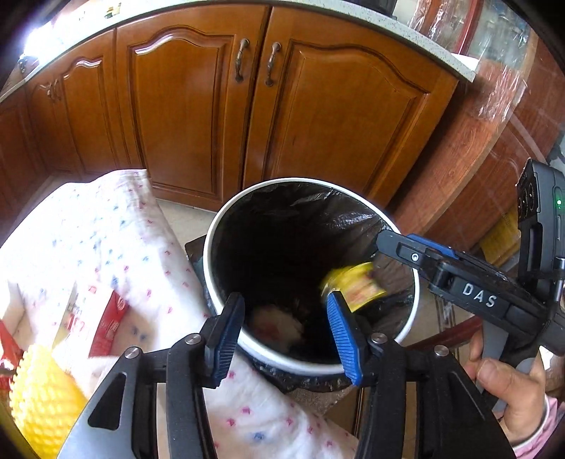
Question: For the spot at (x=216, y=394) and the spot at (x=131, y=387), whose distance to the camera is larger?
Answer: the spot at (x=216, y=394)

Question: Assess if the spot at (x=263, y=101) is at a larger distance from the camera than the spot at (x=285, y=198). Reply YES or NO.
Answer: YES

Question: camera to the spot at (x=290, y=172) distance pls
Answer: 23.4 in

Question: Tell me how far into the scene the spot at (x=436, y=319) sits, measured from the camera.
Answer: 27.1 in

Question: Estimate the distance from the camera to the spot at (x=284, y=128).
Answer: 19.4 in

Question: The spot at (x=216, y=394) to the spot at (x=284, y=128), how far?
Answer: 21.3 in

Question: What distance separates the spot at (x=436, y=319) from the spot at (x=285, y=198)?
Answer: 33.0 in

